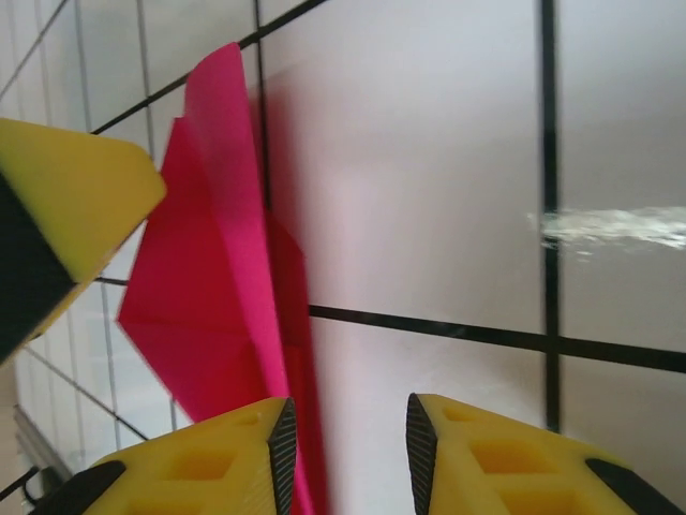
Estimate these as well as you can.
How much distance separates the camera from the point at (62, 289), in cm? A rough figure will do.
8 cm
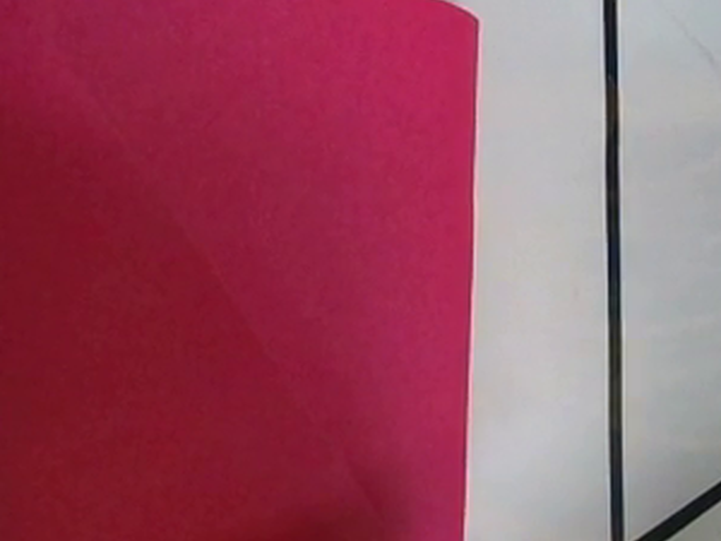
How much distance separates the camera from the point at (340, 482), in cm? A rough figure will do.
10 cm
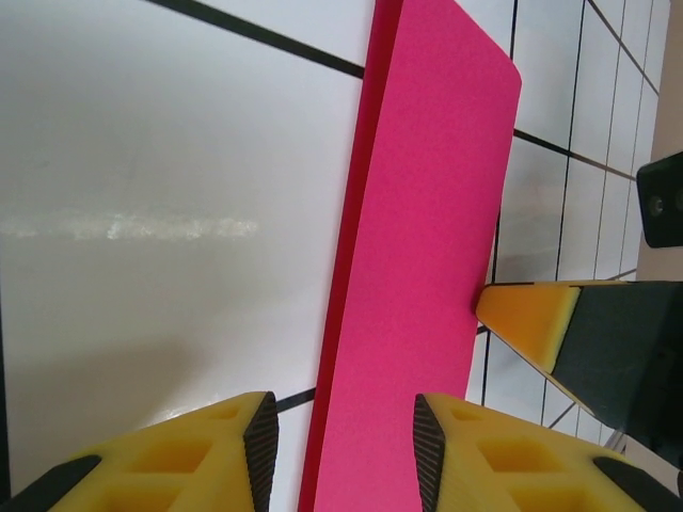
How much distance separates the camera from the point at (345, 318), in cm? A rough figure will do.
13 cm
